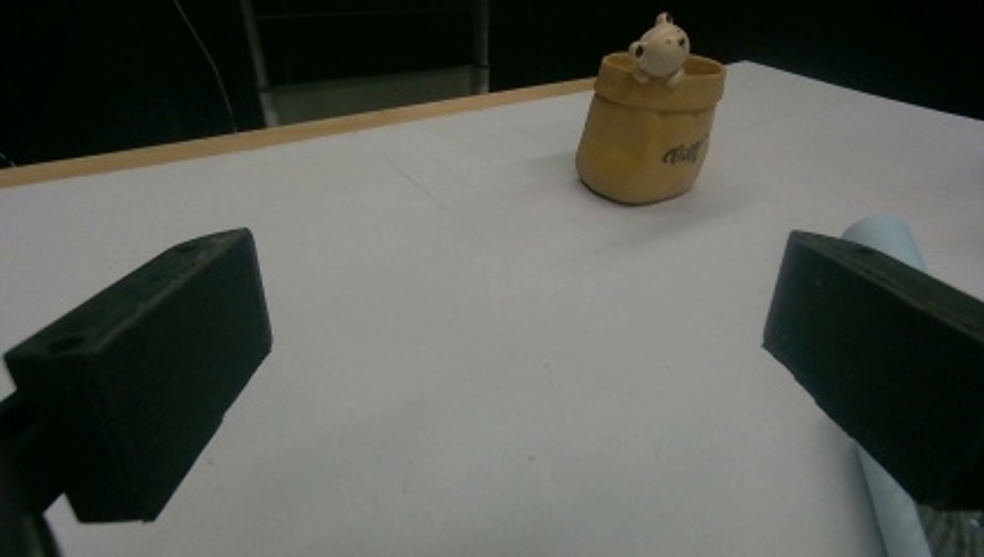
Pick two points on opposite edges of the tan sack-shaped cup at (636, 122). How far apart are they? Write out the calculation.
Real size ≈ 7.5 cm
Edges: (590, 111), (707, 141)
Size in pixels = √((707 - 590)² + (141 - 111)²) = 121 px
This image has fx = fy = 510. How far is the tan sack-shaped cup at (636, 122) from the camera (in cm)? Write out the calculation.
Distance from the camera = focal length · real size / size in pixels = 510 · 7.5 / 121 = 31.6 cm
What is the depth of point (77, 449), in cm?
5.4
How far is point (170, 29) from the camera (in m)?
1.32
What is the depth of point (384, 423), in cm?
17.8
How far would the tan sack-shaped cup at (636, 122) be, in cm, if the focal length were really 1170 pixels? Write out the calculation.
Distance from the camera = focal length · real size / size in pixels = 1170 · 7.5 / 121 = 72.5 cm
